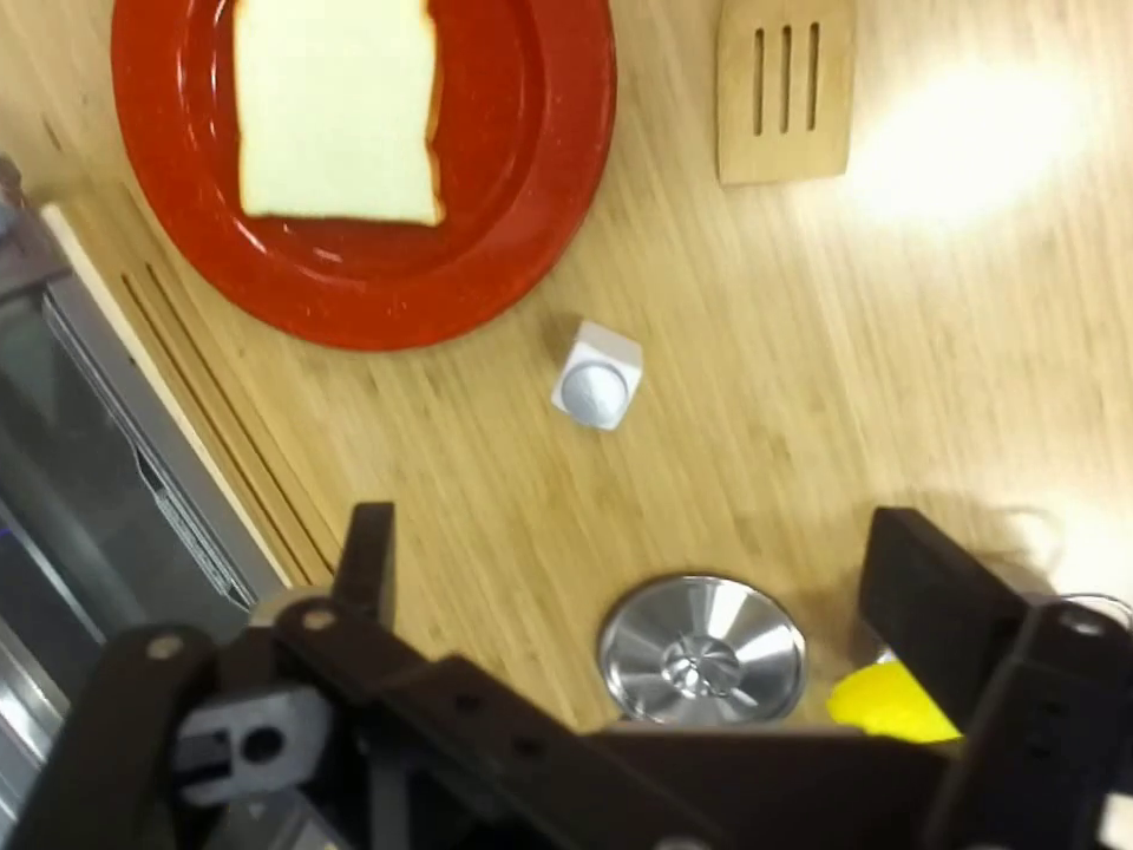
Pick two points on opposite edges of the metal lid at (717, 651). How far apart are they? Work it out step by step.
Actual span ~ 12.2 cm
Endpoints: (598, 651), (804, 651)
Span in pixels = 804 - 598 = 206 px
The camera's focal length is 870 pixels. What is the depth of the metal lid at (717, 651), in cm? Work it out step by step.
Depth = focal length * actual span / span in pixels = 870 * 12.2 / 206 = 51.5 cm
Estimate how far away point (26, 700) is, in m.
0.381
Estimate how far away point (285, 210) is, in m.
0.462
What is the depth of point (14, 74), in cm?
48.3
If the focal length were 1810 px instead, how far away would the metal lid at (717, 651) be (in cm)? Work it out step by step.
Depth = focal length * actual span / span in pixels = 1810 * 12.2 / 206 = 107.2 cm
